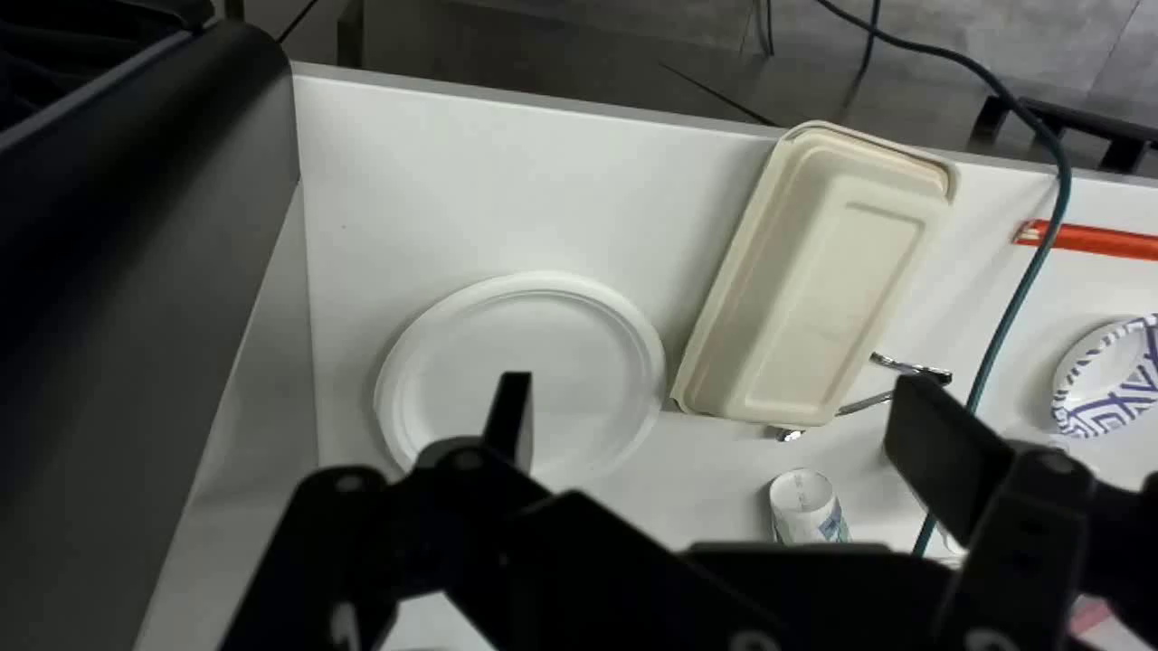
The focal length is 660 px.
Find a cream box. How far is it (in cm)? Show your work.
Pixel: (823, 286)
Endpoints: (755, 422), (879, 138)
Apparent size = sqrt((879 - 755)^2 + (422 - 138)^2) = 310 px
Real size: about 21.8 cm
Depth = focal length * real size / apparent size = 660 * 21.8 / 310 = 46.4 cm
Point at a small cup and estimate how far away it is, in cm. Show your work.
Pixel: (803, 498)
Endpoints: (770, 511), (839, 503)
Apparent size = sqrt((839 - 770)^2 + (511 - 503)^2) = 69 px
Real size: about 6.4 cm
Depth = focal length * real size / apparent size = 660 * 6.4 / 69 = 61.2 cm
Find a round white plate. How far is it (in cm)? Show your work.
Pixel: (552, 348)
Endpoints: (386, 356), (659, 394)
Apparent size = sqrt((659 - 386)^2 + (394 - 356)^2) = 276 px
Real size: about 21.9 cm
Depth = focal length * real size / apparent size = 660 * 21.9 / 276 = 52.4 cm
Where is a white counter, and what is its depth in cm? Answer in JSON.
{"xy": [507, 180], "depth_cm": 44.1}
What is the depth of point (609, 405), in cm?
55.9
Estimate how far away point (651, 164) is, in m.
0.459
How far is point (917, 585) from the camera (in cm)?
8.8
